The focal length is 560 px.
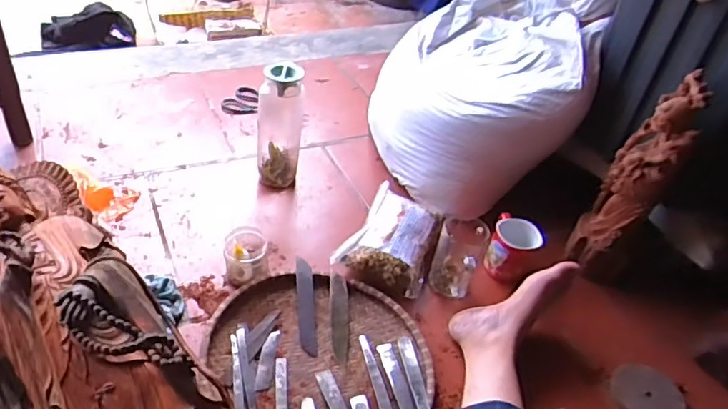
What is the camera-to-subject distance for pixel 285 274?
0.931 metres

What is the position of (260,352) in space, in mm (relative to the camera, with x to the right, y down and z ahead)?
(-159, 225, 833)

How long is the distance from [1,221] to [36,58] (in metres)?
0.949

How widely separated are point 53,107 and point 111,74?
20.1 cm

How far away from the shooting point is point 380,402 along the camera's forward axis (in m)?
0.799

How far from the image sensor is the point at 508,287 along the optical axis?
100.6 centimetres

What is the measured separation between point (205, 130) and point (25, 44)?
3.531 feet

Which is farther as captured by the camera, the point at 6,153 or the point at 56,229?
the point at 6,153

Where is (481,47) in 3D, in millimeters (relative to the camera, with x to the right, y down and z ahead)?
(234, -322, 1213)

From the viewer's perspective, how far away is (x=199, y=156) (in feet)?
3.908

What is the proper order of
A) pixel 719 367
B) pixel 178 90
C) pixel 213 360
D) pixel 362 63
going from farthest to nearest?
pixel 362 63 > pixel 178 90 > pixel 719 367 > pixel 213 360

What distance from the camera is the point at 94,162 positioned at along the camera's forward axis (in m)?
1.117

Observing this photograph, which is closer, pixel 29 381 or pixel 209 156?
pixel 29 381

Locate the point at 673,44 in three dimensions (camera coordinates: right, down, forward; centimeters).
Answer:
(47.4, -24.9, 96.8)

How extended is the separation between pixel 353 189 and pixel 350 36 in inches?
29.93

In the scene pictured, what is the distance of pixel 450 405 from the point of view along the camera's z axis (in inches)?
32.33

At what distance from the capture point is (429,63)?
3.993 ft

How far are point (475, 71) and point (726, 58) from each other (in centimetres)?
40.2

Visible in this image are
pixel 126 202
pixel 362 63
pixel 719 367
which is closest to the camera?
pixel 719 367

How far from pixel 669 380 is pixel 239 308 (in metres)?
0.660

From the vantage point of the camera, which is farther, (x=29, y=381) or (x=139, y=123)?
(x=139, y=123)

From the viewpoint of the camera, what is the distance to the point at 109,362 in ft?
1.753

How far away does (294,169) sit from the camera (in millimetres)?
1150
